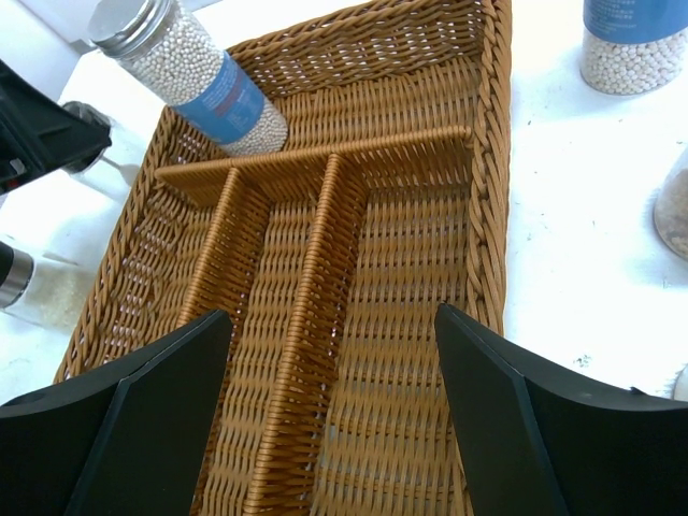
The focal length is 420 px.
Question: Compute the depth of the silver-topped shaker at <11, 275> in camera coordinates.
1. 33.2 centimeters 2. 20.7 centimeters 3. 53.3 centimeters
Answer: 1

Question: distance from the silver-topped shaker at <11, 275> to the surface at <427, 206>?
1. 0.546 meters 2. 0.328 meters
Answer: 2

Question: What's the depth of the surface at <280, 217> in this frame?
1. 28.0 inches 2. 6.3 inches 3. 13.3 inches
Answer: 3

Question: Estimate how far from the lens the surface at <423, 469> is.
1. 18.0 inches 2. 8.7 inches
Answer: 2

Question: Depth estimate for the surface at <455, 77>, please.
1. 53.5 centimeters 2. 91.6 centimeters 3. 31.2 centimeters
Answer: 3

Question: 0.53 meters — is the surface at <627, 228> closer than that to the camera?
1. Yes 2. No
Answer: 1

